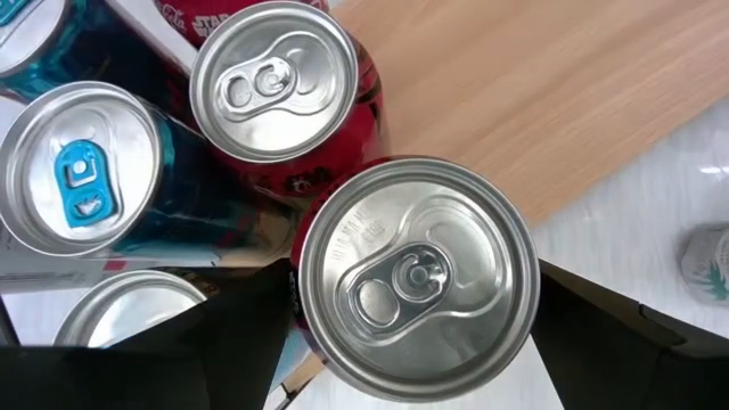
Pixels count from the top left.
Seen from the camera, point (706, 327) lies at a depth of 24 centimeters.
Along the camera's viewing axis, point (127, 63) is 13 centimeters out.
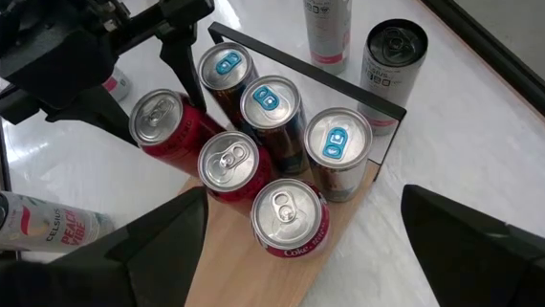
Seen from the camera, point (236, 254) lies at a depth of 36 centimeters.
Along the camera's viewing axis, point (378, 21) is 49 centimeters out.
